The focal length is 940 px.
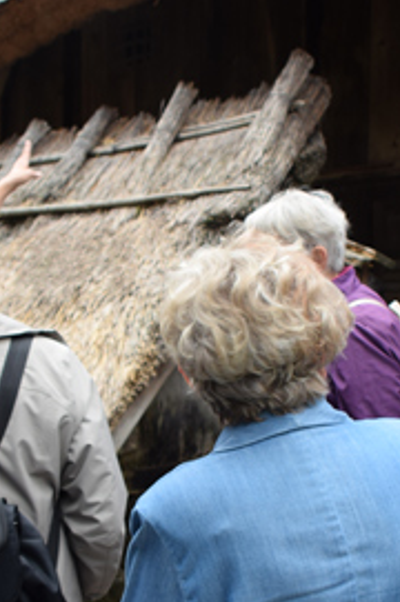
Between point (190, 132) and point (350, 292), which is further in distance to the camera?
point (190, 132)

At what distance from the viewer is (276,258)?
4.74 feet

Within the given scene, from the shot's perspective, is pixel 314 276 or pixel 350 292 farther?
pixel 350 292

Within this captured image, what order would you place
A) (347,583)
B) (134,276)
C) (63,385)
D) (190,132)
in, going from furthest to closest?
(190,132) > (134,276) > (63,385) > (347,583)

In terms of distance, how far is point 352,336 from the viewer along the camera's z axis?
253 cm

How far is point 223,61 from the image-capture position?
6628 millimetres

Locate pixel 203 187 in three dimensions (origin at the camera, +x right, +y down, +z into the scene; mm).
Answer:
(15, -490, 4137)

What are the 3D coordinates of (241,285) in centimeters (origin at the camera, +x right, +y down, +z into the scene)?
(6, -2, 138)

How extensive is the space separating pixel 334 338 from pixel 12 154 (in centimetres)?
468

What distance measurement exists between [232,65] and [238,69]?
0.07m

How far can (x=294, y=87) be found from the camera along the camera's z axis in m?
4.39

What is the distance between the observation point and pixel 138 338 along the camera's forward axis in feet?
12.0

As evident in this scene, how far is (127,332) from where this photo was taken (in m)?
3.72

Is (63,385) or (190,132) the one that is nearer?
(63,385)

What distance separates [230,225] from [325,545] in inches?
109

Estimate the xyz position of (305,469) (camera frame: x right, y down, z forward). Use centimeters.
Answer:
(15, 24, 132)

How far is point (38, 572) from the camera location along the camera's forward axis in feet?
5.54

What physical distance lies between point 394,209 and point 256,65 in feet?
4.44

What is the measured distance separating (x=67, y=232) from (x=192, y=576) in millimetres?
3516

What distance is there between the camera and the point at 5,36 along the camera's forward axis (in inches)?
239

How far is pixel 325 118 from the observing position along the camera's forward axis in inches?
251

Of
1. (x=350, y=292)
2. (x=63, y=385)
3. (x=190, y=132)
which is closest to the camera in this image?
(x=63, y=385)

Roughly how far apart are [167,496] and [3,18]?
5.16 metres
